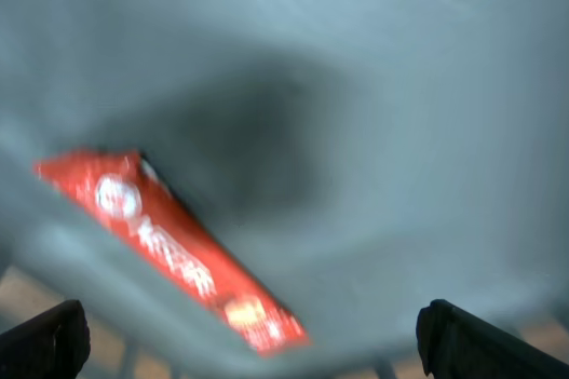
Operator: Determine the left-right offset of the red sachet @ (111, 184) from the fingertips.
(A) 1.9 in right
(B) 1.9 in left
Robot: B
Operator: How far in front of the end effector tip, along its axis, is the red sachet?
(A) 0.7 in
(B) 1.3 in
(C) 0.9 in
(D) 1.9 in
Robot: B
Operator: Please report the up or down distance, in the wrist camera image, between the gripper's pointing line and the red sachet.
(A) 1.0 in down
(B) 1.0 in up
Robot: B
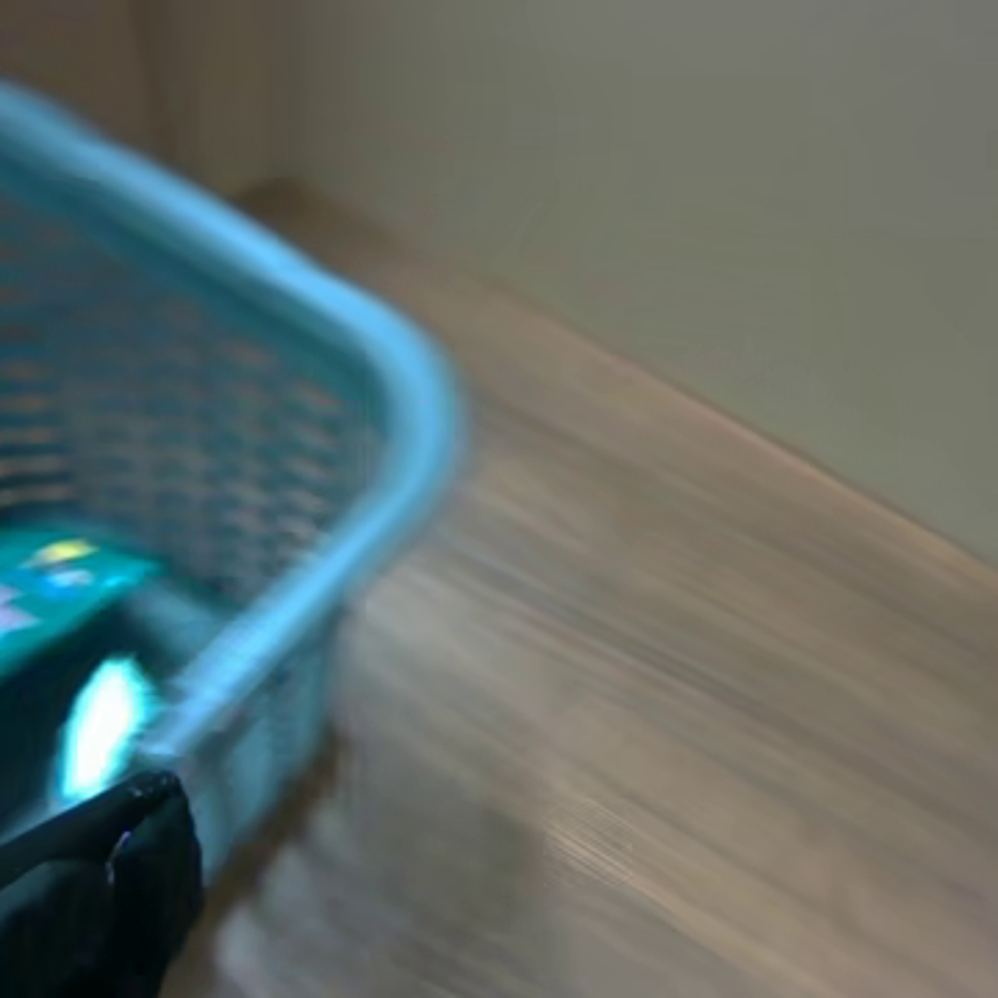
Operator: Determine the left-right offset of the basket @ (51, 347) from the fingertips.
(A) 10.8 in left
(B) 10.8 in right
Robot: A
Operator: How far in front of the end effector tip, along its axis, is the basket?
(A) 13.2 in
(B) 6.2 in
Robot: A
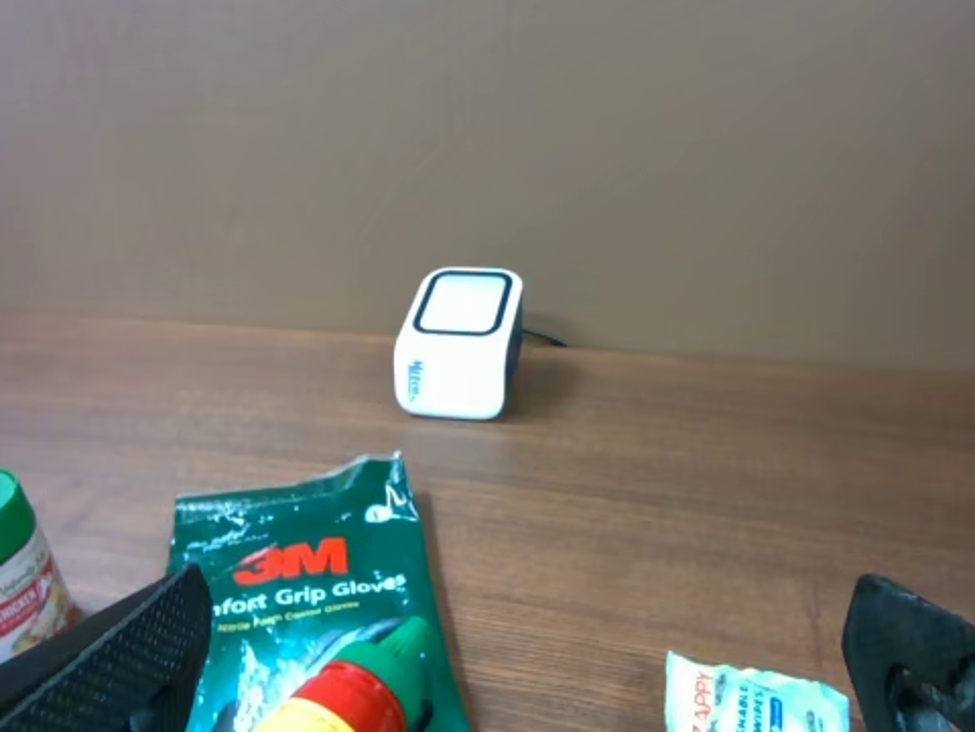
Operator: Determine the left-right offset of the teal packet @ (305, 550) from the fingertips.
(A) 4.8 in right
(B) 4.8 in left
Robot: B
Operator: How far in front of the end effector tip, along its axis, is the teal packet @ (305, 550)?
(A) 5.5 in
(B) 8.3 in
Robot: B
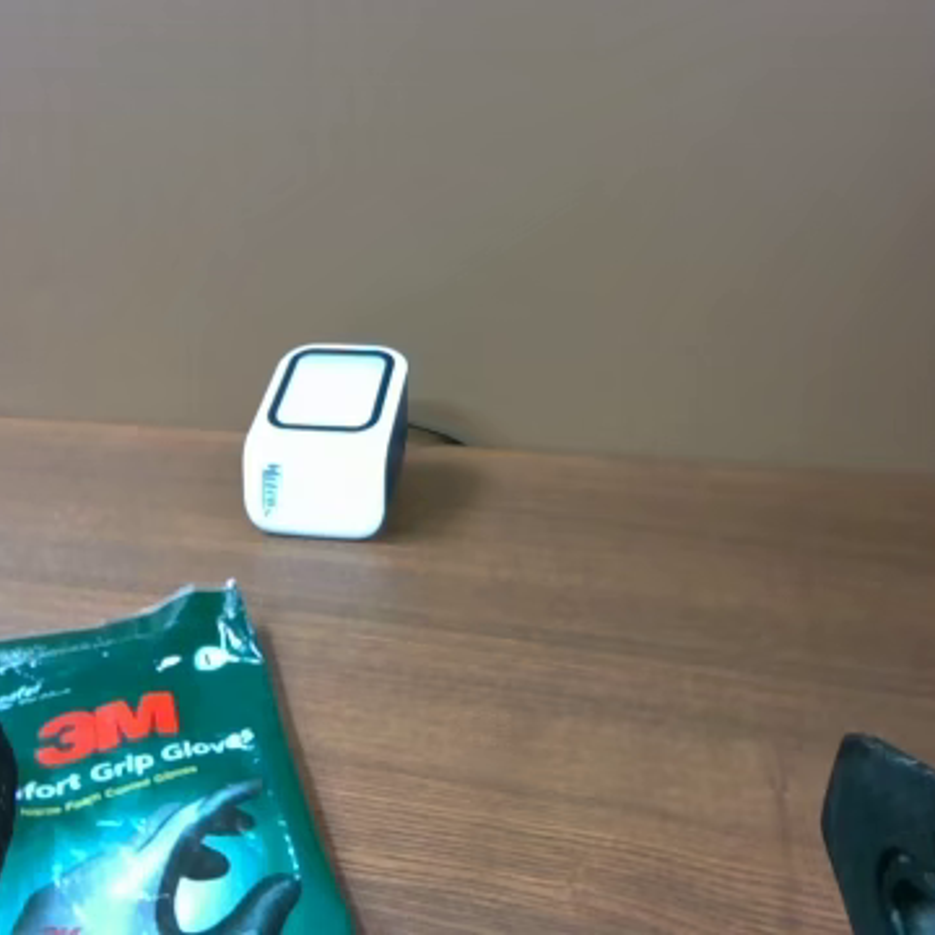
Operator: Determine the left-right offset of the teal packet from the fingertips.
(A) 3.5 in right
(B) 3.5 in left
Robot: B
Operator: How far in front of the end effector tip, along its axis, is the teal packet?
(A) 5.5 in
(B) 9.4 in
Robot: A
